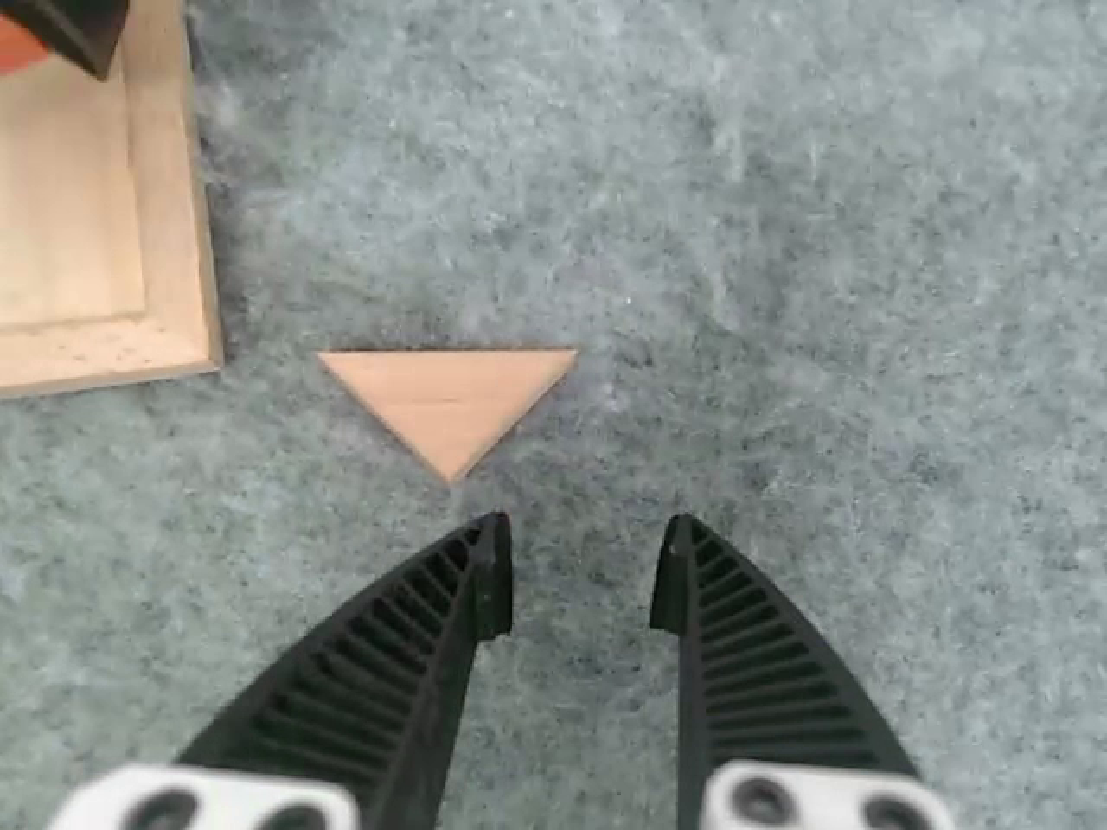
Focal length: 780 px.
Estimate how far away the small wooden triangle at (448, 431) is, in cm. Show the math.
Real size: about 2.5 cm
Opposite edges: (447, 349), (449, 481)
Size in pixels = sqrt((449 - 447)^2 + (481 - 349)^2) = 132 px
Distance from the camera = focal length * real size / size in pixels = 780 * 2.5 / 132 = 14.8 cm
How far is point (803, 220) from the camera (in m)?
0.171
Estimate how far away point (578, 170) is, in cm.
16.6
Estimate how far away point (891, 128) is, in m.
0.177
